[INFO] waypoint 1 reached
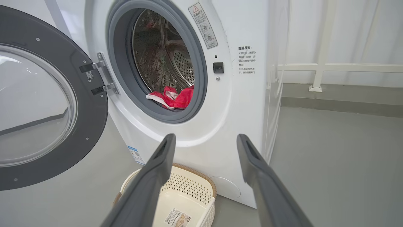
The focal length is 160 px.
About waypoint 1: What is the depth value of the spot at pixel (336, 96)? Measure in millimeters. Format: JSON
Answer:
{"result_mm": 846}
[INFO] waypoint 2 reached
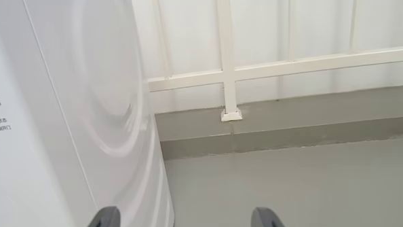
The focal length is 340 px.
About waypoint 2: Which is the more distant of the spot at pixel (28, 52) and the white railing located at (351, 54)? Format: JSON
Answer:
{"result": "white railing located at (351, 54)"}
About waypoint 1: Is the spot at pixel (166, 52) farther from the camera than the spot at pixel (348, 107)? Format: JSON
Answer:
{"result": false}
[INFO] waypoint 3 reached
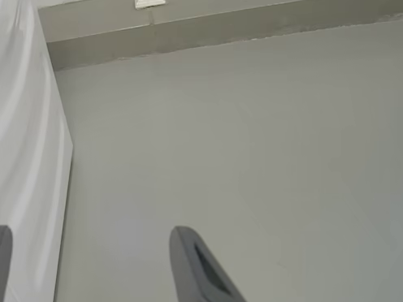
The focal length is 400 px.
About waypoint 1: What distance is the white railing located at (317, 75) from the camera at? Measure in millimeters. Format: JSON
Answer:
{"result_mm": 869}
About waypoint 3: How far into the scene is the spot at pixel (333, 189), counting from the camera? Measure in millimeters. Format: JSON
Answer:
{"result_mm": 596}
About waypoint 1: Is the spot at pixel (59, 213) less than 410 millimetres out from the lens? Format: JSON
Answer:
{"result": false}
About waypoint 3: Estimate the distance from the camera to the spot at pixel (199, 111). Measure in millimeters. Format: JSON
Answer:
{"result_mm": 741}
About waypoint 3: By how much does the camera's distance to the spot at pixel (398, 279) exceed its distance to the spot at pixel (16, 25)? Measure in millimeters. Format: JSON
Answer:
{"result_mm": 88}
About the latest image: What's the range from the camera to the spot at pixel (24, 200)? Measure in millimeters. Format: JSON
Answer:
{"result_mm": 366}
